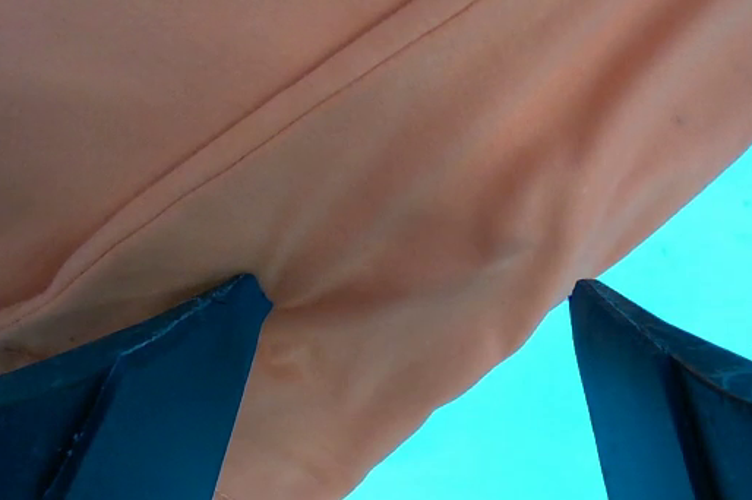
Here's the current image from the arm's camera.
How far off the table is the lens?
13.1 cm
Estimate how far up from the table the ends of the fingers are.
1.7 cm
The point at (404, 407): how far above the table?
1.6 cm
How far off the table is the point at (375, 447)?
1.5 cm
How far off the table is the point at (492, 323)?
1.7 cm
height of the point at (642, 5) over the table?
0.0 cm
